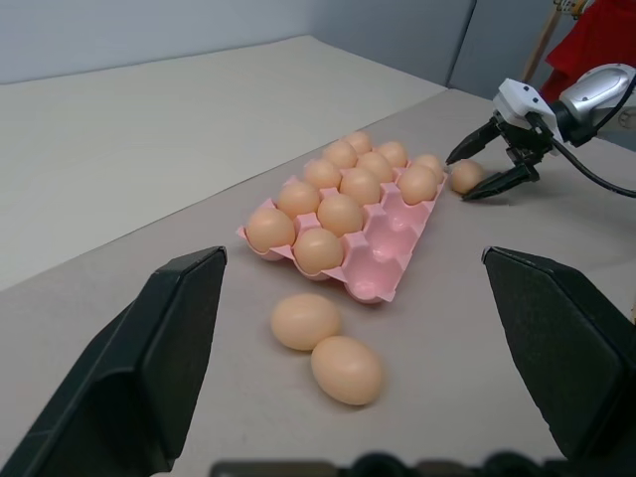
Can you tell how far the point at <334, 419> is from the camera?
approx. 22.5 cm
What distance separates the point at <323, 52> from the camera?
approx. 83.4 cm
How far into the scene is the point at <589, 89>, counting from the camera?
approx. 39.6 cm
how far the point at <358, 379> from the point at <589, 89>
approx. 38.6 cm
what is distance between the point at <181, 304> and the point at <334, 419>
approx. 18.1 cm
